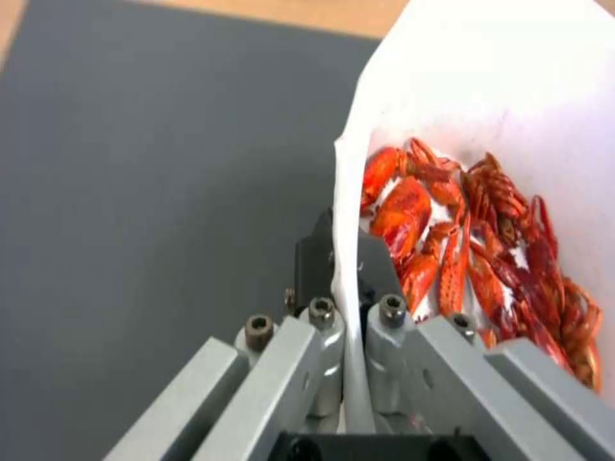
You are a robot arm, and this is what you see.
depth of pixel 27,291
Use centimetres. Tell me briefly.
It's 19.2 cm away.
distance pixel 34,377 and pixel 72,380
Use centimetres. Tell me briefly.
2.0 cm
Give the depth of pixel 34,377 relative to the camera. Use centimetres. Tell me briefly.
Approximately 17.7 cm.
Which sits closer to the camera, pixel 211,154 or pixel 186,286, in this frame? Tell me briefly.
Pretty sure it's pixel 186,286.
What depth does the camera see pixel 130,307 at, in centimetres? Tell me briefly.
Roughly 20.3 cm.
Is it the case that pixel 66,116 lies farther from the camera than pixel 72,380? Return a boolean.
true
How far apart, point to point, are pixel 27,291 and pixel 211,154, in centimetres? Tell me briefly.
Around 13.9 cm.
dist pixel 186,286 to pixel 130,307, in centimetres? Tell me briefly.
Approximately 3.6 cm.
